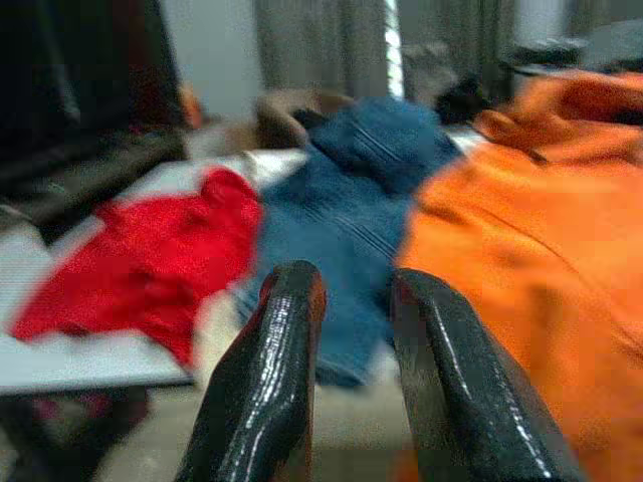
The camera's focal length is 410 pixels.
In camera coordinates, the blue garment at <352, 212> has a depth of 37.6 centimetres.
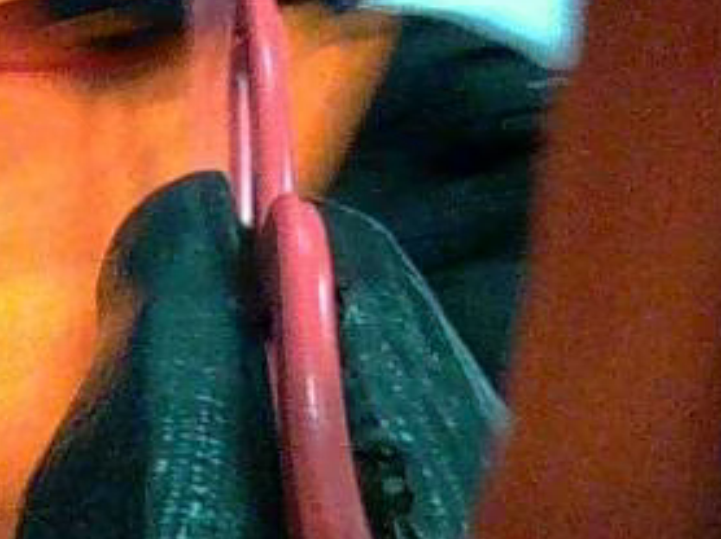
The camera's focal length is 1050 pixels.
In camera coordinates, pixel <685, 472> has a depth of 5.5 centimetres.
